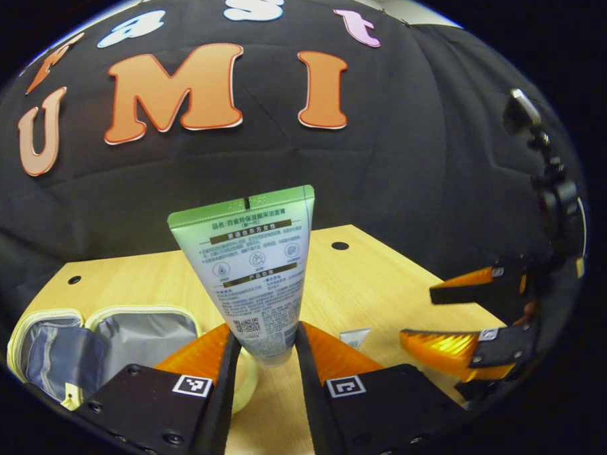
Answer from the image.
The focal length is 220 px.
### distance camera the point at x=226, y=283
about 2.9 inches

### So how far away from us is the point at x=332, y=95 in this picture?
about 20.5 inches

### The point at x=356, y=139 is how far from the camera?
about 24.7 inches

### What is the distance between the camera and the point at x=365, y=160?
about 26.7 inches

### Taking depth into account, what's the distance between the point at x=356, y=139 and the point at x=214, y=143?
about 17.1 inches

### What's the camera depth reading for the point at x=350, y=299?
about 17.2 inches

